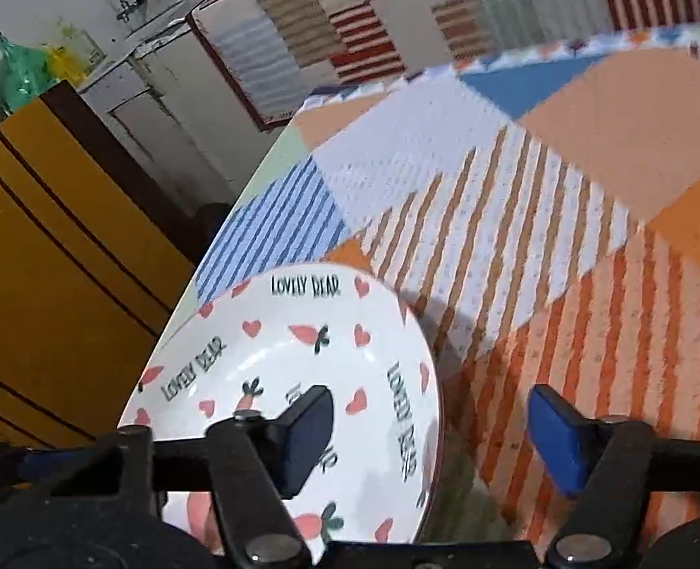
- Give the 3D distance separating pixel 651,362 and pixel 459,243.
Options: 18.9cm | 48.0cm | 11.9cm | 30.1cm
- 11.9cm
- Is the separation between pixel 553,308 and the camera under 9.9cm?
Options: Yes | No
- No
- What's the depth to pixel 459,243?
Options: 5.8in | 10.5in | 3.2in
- 10.5in
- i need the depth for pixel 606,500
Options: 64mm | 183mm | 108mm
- 64mm
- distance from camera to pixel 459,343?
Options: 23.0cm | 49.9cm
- 23.0cm
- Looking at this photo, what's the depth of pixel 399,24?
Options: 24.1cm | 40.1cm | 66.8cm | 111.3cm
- 111.3cm
